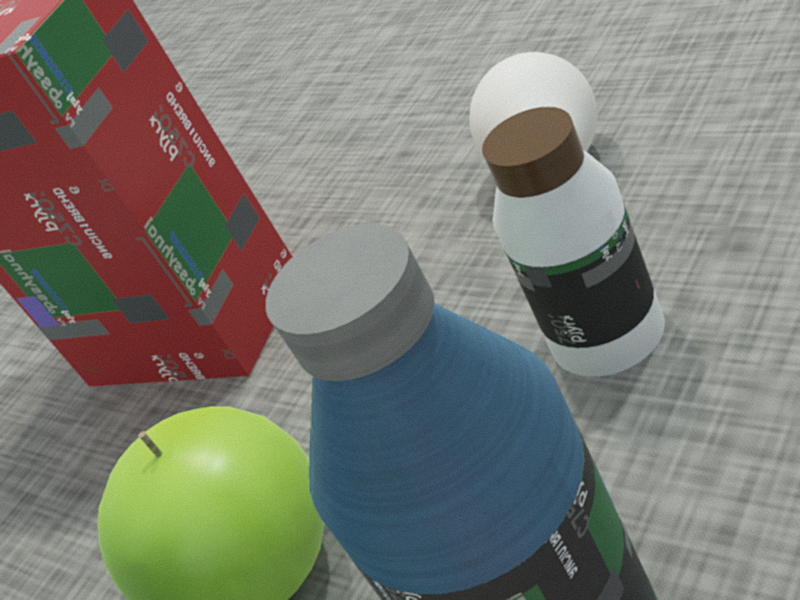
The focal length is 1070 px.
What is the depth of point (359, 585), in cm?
35.4
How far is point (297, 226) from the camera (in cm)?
53.3
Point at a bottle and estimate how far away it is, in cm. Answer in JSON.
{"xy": [571, 244], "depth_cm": 34.0}
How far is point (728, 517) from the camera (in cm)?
31.7
